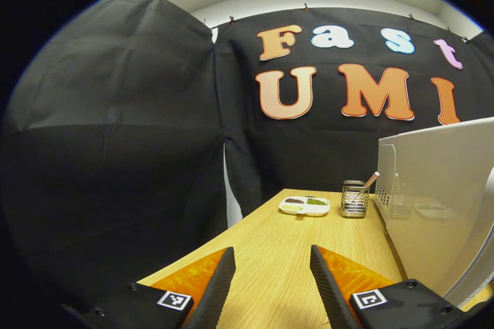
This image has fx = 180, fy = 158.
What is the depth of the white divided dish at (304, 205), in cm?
58.3
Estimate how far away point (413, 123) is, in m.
0.64
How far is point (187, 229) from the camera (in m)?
0.75
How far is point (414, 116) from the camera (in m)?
0.64
